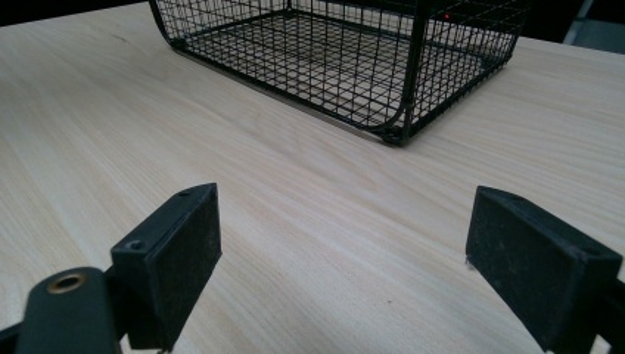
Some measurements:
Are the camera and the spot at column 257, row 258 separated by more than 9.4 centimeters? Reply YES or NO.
YES.

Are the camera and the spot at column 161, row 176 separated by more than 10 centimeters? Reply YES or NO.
YES.

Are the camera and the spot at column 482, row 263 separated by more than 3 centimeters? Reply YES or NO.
YES.

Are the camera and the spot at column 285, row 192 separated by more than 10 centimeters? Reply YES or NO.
YES.

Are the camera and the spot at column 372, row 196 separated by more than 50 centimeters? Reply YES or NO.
NO.

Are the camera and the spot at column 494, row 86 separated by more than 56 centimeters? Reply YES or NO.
NO.

